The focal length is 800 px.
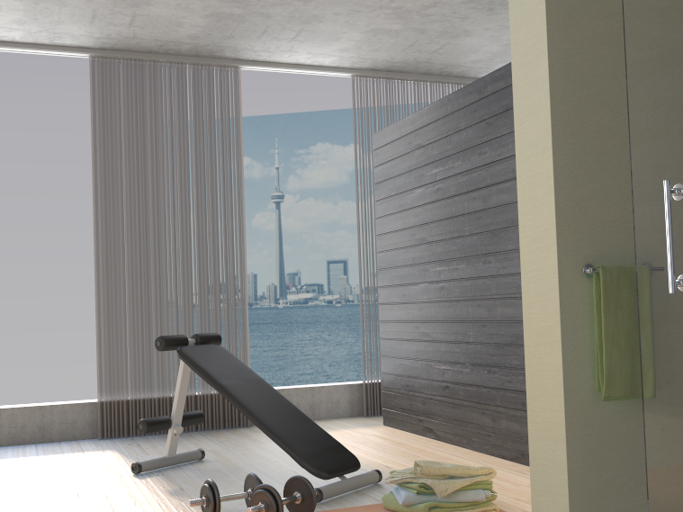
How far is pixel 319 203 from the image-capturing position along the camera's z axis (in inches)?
1406

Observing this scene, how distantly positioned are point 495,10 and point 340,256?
3021cm

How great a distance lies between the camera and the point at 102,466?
177 inches

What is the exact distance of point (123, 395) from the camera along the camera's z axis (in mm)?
5573

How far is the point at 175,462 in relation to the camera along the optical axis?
444cm

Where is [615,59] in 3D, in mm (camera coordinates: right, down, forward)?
(914, -654, 2726)

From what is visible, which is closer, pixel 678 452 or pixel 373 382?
pixel 678 452

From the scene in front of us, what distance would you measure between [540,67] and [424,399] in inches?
119

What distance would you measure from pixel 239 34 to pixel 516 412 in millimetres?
3114

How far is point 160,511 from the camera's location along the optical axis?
3.43 meters

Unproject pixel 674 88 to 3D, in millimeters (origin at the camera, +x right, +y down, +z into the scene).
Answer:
(882, -443, 2171)

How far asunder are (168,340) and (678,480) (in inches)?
108

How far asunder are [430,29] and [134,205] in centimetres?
243

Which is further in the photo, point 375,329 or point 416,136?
point 375,329

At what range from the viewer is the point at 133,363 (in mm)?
5617

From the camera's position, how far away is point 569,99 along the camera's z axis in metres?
2.64

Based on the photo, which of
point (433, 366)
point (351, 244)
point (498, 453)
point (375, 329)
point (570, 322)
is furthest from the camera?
point (351, 244)

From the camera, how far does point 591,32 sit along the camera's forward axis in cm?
270

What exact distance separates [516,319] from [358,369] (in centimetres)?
3111

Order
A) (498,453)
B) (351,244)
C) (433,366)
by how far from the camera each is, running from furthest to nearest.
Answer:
1. (351,244)
2. (433,366)
3. (498,453)

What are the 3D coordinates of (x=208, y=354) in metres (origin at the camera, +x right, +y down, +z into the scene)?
(-0.72, 0.53, 4.26)

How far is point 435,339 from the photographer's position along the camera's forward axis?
16.7ft
